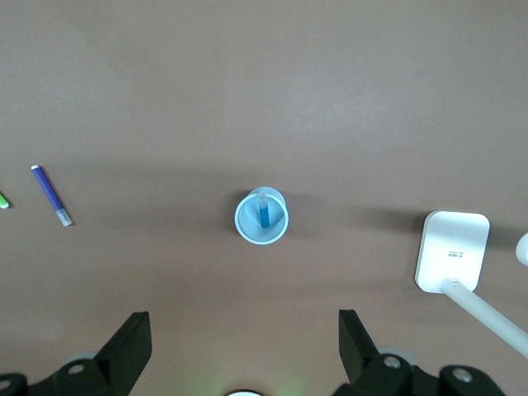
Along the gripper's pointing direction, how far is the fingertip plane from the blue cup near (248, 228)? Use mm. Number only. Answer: 420
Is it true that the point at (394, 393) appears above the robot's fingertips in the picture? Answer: no
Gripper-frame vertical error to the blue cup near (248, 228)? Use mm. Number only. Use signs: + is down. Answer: 42
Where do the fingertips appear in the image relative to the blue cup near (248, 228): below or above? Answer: below
